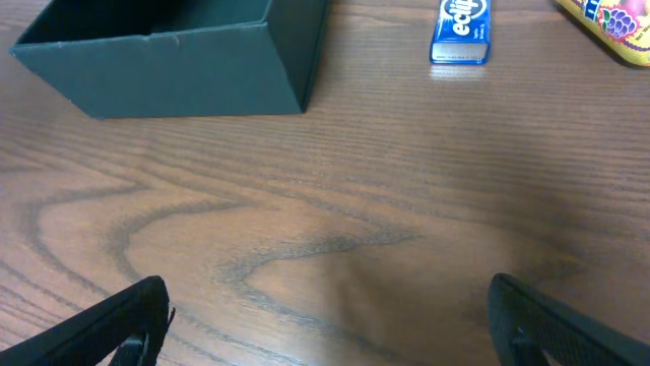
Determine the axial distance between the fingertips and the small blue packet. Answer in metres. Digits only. 0.174
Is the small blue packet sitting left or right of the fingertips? right
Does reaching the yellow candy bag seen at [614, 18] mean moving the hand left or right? right
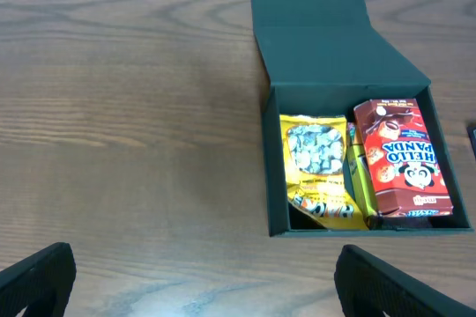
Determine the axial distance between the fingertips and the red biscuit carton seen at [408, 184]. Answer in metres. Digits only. 0.198
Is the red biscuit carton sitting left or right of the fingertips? right
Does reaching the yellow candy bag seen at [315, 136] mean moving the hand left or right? right
